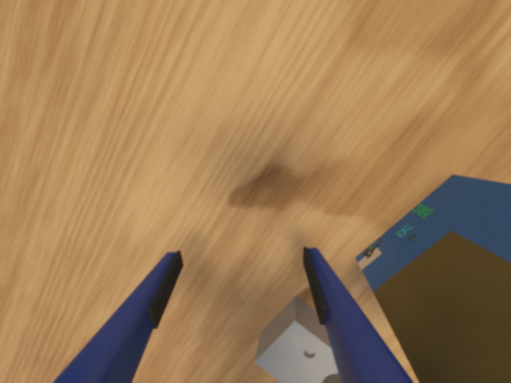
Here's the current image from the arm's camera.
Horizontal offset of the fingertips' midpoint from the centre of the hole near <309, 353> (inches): 3
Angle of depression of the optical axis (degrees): 75
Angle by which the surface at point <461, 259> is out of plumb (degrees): 0
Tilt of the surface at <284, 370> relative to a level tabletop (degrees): 0
